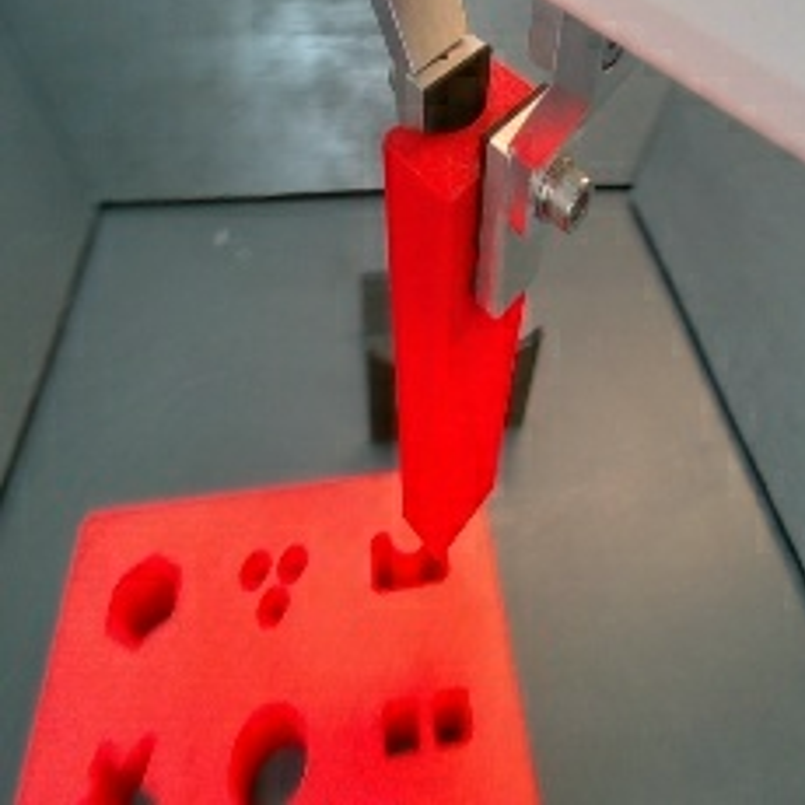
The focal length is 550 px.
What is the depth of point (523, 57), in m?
0.565
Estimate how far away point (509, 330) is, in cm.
17.8
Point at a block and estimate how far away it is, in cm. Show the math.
Location: (299, 645)
Edges: (57, 638), (505, 638)
Apparent size = 505 - 57 = 448 px
True size ≈ 22.7 cm
Distance = focal length * true size / apparent size = 550 * 22.7 / 448 = 27.9 cm
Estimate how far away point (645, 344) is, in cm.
47.7
